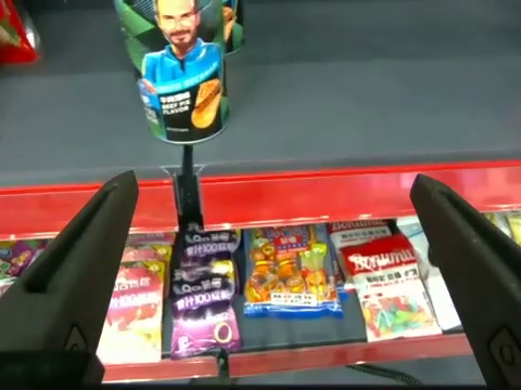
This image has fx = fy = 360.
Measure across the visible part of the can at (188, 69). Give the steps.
True size ≈ 5.7 cm
Edge pixels: (136, 72), (223, 68)
Apparent size = √((223 − 136)² + (72 − 68)²) = 87 px
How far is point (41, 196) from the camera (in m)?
0.250
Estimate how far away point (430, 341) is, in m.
0.591
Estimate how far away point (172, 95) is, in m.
0.239
